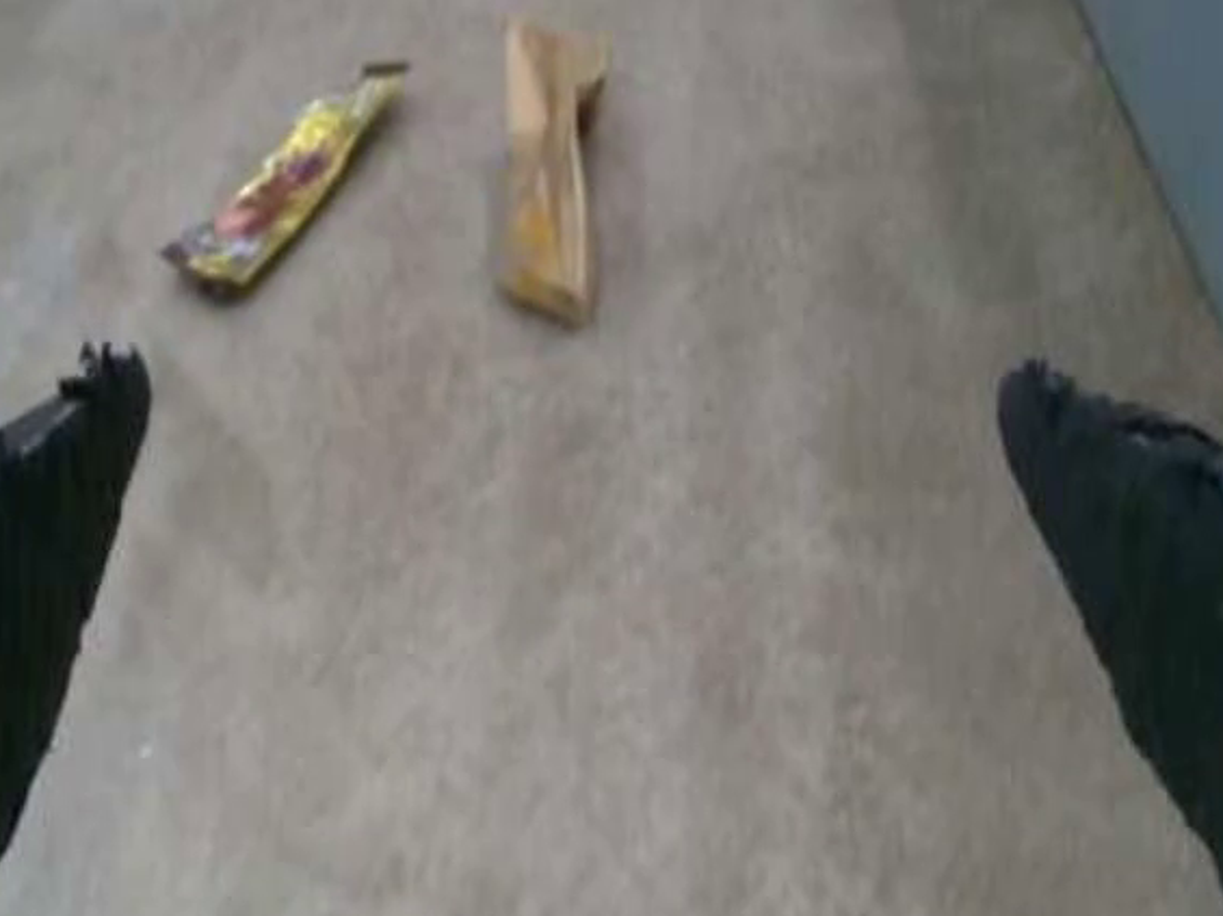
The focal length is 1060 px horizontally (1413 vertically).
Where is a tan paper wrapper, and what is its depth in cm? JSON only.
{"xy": [553, 66], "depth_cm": 68.4}
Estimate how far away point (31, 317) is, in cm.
73.6
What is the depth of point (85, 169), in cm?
85.1
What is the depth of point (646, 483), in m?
0.534
